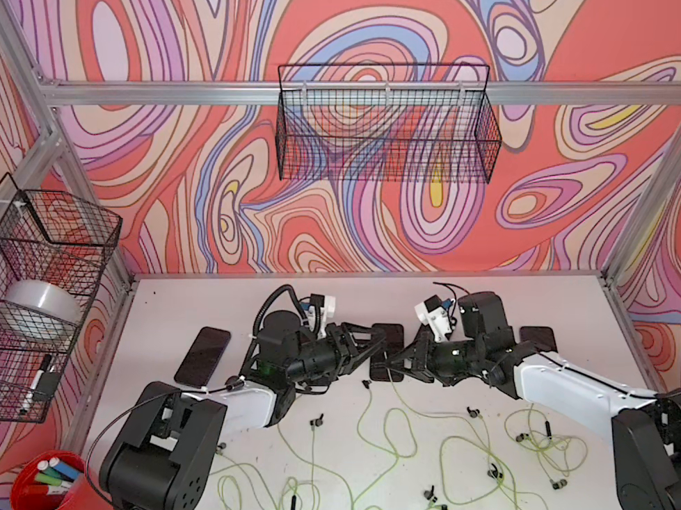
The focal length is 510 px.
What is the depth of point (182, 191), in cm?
108.8
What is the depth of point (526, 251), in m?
1.226
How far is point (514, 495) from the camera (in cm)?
89.0
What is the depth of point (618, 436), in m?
0.504
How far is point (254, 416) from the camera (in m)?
0.718
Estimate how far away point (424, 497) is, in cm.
88.4
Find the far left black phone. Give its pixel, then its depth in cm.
(200, 361), 104.5 cm
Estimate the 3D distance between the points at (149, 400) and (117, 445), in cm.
5.4
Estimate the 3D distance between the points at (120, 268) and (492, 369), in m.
0.917
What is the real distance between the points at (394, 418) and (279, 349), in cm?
34.3
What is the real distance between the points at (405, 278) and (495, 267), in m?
0.227
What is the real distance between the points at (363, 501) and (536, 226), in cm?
72.3
